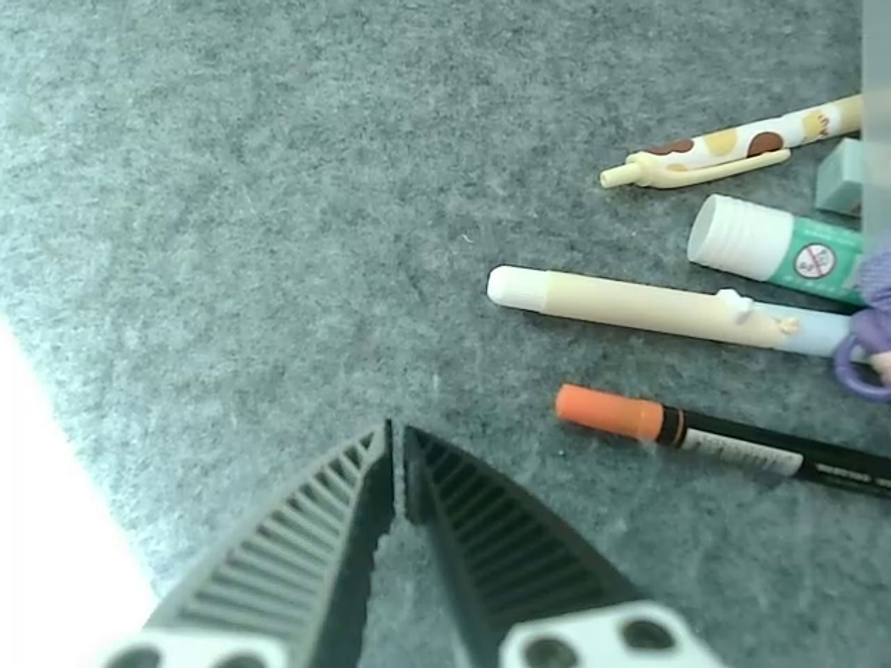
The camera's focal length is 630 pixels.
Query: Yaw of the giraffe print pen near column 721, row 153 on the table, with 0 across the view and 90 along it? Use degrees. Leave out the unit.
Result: 17
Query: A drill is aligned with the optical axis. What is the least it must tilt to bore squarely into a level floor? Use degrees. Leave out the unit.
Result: 22
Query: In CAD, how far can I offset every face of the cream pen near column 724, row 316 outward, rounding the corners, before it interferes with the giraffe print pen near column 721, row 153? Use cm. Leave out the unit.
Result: 3.4
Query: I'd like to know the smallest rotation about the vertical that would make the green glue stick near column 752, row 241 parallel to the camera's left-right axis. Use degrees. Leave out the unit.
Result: 18
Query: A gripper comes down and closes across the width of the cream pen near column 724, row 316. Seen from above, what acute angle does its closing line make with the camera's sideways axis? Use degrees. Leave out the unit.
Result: 83
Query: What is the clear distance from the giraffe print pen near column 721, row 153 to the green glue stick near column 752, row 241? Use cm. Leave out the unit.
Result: 1.4
